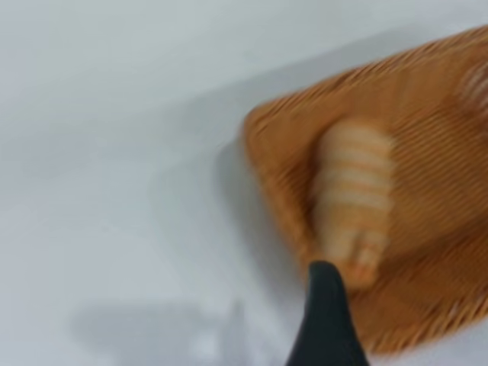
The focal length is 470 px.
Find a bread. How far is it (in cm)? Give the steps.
Pixel: (353, 194)
Edge pixels: (313, 201), (392, 206)
Apparent size = √((392 − 313)² + (206 − 201)²) = 79 px
Actual size ≈ 6.5 cm
Depth = focal length × actual size ÷ apparent size = 470 × 6.5 ÷ 79 = 38.7 cm
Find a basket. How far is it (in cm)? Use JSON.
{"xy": [435, 228], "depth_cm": 42.6}
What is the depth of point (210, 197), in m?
0.414
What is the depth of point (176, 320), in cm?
38.2
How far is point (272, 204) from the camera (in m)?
0.334
